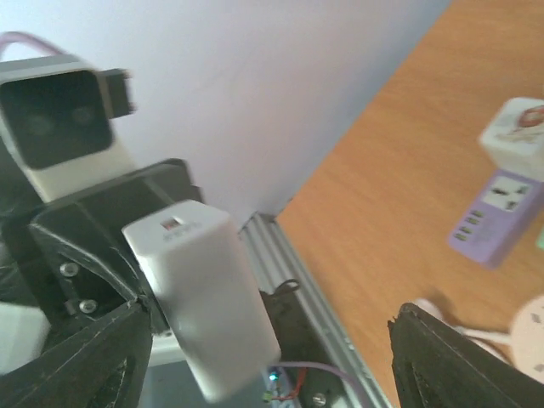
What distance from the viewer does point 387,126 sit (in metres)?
0.564

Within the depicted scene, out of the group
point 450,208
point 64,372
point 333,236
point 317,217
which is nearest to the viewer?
point 64,372

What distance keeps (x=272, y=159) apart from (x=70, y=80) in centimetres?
55.9

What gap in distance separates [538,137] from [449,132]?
18.1 centimetres

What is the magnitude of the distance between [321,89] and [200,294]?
610 millimetres

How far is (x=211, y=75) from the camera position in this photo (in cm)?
56.8

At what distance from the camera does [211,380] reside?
0.326ft

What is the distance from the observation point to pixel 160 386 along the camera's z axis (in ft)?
2.494

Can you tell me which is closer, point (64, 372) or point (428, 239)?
point (64, 372)

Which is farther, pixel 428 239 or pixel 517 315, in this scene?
pixel 428 239

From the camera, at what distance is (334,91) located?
2.132 ft

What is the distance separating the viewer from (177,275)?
91 mm

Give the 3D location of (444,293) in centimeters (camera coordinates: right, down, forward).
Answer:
(20.4, 10.8, 38.7)

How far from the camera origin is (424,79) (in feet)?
1.787

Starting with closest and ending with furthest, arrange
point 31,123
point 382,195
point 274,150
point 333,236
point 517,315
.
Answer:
point 31,123
point 517,315
point 382,195
point 333,236
point 274,150

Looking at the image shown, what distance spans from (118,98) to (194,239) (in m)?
0.107

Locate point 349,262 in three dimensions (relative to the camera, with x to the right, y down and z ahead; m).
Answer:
(0.122, 0.092, 0.507)

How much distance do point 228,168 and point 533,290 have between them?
1.678 ft

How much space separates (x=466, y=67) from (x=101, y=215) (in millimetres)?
546

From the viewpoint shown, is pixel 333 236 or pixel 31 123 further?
pixel 333 236

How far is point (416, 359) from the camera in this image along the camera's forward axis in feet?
0.251

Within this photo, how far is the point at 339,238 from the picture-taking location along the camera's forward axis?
0.542m

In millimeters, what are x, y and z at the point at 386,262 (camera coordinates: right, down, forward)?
(161, 84, 461)
